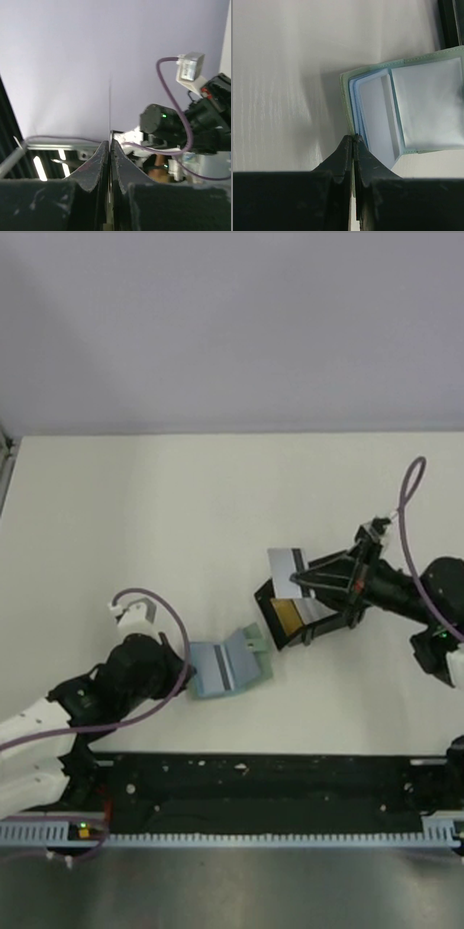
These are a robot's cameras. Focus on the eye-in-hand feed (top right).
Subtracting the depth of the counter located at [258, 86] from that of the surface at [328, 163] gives -2 in.
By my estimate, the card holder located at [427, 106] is 7 in from the camera.
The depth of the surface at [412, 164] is 9 in.
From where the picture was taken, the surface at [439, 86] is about 7 in away.
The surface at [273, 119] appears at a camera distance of 6 in.
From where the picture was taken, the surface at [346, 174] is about 3 in away.
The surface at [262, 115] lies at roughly 6 in from the camera.
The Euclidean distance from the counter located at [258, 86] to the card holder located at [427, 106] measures 6 in.
